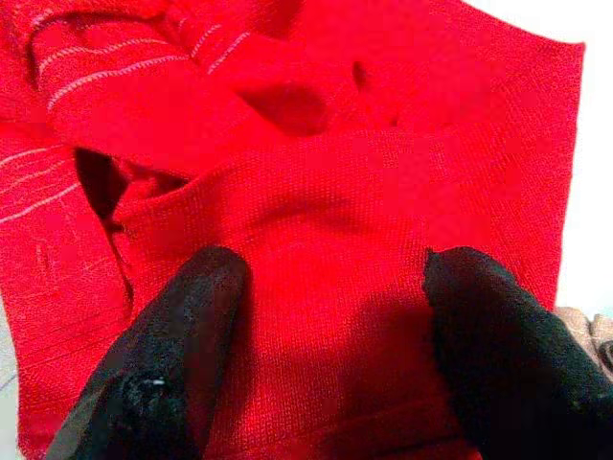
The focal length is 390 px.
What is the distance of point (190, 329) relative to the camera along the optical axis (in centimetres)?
6.9

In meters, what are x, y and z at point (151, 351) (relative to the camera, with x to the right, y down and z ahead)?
(-0.025, 0.020, 0.062)

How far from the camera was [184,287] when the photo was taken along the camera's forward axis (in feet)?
0.266

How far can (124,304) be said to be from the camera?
0.102m

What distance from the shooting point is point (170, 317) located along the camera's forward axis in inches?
2.73

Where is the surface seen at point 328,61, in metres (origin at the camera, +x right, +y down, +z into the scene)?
(0.006, -0.047, 0.112)

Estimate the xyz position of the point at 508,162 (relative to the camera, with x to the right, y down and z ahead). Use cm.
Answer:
(5.9, -1.8, 11.3)

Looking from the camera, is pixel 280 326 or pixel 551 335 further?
pixel 280 326

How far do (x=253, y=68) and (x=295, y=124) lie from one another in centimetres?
1.9

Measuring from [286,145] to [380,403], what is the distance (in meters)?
0.065

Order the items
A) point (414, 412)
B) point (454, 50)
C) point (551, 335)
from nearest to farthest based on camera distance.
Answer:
point (551, 335) → point (414, 412) → point (454, 50)

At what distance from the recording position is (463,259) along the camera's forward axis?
91mm

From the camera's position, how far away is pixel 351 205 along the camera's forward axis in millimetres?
101

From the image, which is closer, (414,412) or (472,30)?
(414,412)

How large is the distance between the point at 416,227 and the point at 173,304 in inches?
2.51

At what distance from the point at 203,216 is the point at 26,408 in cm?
6.0

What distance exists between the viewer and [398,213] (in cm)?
10.3

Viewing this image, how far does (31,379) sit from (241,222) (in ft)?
0.205

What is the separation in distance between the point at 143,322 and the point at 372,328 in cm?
5.3

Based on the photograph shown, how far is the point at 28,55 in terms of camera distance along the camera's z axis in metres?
0.100

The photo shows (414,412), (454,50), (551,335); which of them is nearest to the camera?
(551,335)

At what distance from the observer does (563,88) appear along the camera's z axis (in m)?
0.115
